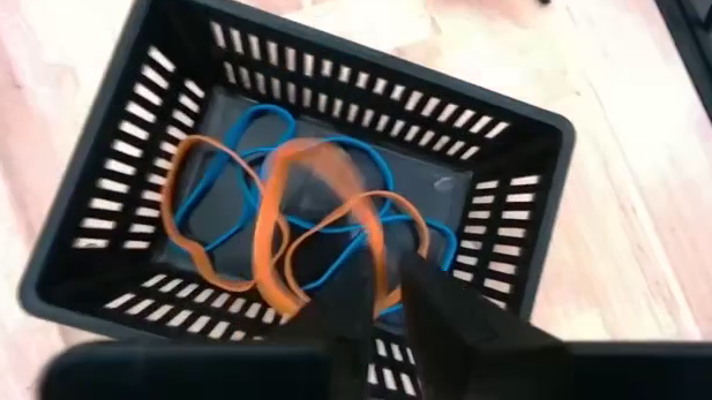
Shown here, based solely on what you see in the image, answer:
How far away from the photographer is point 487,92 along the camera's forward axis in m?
0.128

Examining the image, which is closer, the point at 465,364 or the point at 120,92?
the point at 465,364

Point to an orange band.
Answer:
(317,213)

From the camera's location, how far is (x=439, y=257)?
0.570 ft

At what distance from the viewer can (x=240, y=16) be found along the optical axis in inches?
4.83

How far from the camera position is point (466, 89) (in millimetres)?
127

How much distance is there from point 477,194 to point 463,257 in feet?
0.097

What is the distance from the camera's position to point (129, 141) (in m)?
0.130

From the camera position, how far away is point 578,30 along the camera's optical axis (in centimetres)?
19.6

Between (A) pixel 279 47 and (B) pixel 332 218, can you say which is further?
(B) pixel 332 218

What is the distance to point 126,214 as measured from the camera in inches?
5.45

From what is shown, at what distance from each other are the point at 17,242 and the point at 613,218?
0.914ft

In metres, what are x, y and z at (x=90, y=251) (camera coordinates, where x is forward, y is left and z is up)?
(0.125, 0.090, -0.018)

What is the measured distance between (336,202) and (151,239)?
80 millimetres

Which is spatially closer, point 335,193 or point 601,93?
point 335,193

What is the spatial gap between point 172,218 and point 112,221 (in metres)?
0.026

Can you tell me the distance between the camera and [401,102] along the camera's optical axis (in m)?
0.142

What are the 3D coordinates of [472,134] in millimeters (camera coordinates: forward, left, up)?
(150, -47, 26)
